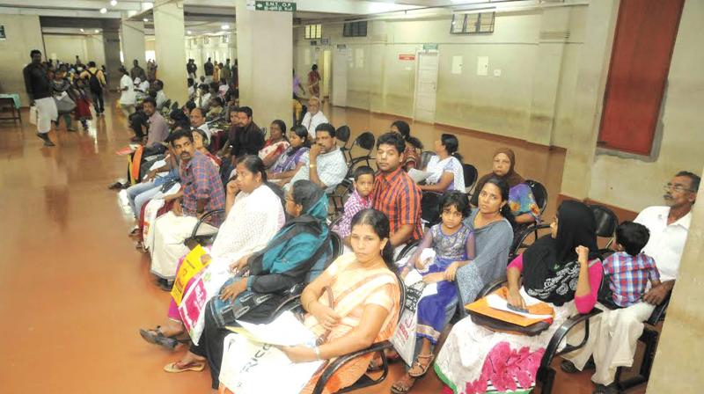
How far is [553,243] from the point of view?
8.28 ft

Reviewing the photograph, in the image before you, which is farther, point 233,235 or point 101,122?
point 101,122

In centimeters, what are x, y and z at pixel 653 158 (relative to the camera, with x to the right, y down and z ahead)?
(347, -44, 564)

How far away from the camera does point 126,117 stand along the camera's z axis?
44.4ft

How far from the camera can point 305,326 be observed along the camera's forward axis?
2273mm

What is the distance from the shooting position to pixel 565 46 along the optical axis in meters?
9.36

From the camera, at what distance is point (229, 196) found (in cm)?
349

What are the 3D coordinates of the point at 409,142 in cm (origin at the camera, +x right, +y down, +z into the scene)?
(59, -56, 503)

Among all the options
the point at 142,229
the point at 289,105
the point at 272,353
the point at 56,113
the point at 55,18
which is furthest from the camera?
the point at 55,18

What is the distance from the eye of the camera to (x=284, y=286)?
2574mm

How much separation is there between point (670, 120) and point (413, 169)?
3.13 m

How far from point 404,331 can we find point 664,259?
65.9 inches

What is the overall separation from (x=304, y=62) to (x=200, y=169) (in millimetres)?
16344

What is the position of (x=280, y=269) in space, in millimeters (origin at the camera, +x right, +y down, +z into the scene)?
(-377, 381, 2574)

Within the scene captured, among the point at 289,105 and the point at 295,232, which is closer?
the point at 295,232

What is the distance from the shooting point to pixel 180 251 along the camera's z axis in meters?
3.66

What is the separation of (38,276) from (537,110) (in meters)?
9.15

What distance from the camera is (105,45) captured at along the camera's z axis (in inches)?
909

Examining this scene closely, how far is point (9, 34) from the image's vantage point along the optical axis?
15.6 m

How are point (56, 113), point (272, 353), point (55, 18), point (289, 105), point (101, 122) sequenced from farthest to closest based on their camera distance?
point (55, 18), point (101, 122), point (56, 113), point (289, 105), point (272, 353)

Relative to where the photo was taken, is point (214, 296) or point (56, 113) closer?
point (214, 296)

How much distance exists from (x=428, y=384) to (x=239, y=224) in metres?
1.43

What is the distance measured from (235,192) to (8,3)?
15137 millimetres
